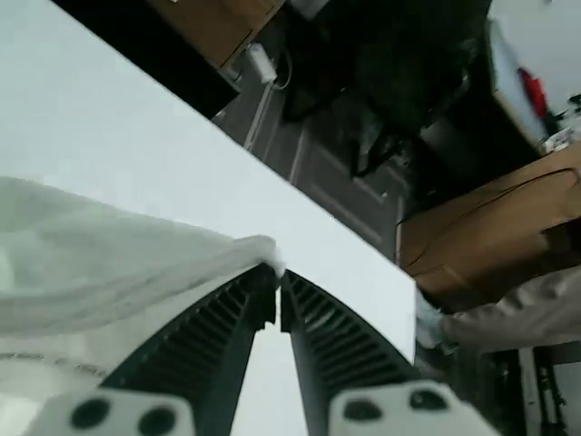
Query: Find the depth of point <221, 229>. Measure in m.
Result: About 0.448 metres from the camera.
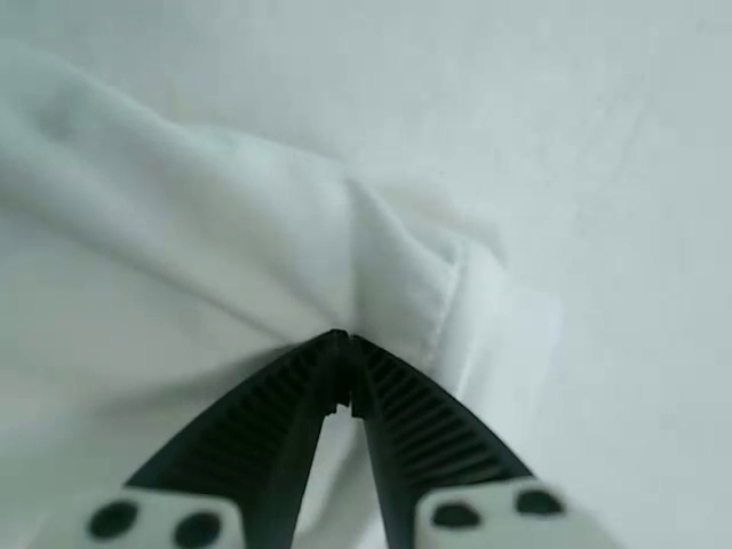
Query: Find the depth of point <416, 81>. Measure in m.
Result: About 0.119 metres from the camera.
